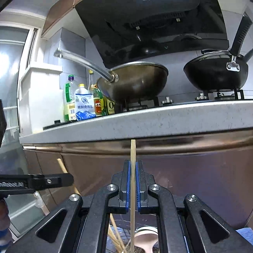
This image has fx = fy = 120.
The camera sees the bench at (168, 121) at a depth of 7 inches.
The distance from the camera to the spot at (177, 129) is 7 inches.
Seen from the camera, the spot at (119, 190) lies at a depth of 3 inches.
